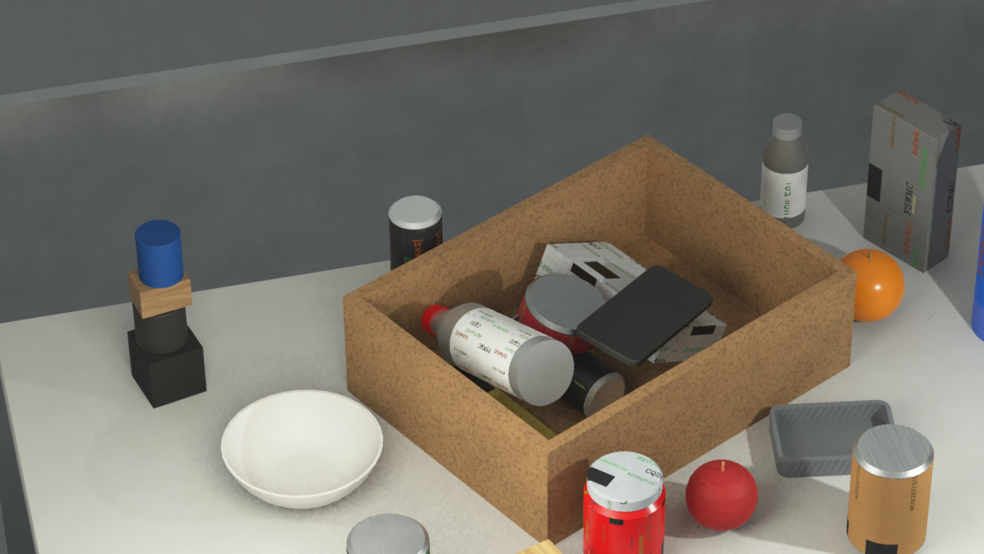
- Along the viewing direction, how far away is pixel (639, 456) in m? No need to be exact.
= 3.0
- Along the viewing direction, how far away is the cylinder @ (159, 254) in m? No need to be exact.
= 3.1
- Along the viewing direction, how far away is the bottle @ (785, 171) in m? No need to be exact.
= 3.4
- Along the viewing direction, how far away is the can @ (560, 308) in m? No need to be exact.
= 3.2
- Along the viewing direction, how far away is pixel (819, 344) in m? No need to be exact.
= 3.2
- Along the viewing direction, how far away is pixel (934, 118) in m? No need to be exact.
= 3.3
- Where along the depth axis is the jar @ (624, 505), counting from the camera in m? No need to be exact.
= 2.9
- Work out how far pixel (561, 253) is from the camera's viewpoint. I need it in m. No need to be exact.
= 3.3
